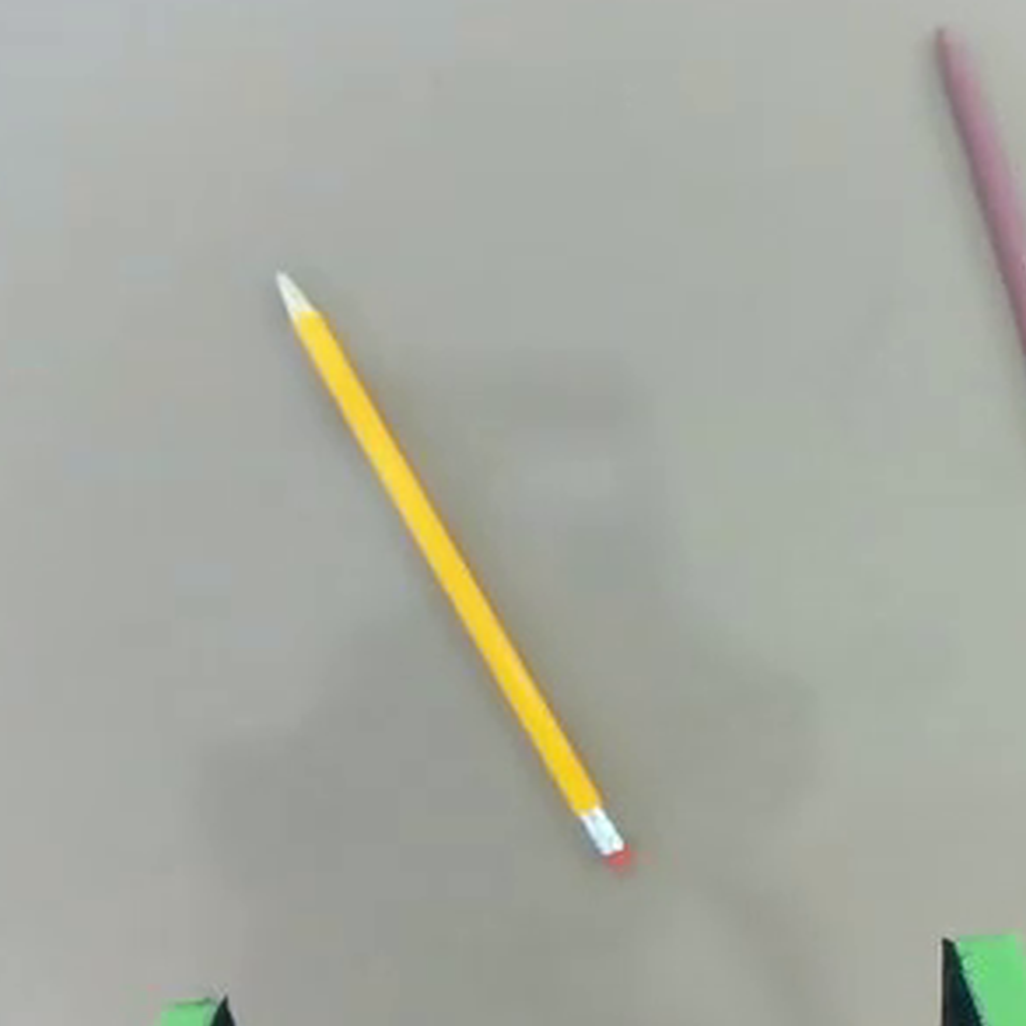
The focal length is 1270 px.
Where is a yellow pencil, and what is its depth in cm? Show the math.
Position in the image: (330, 358)
Edges: (281, 279), (622, 866)
Size in pixels = √((622 - 281)² + (866 - 279)²) = 679 px
True size ≈ 18.5 cm
Depth = focal length × true size / size in pixels = 1270 × 18.5 / 679 = 34.6 cm
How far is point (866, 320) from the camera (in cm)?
33.6
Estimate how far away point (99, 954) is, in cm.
34.7
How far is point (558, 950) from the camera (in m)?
0.35
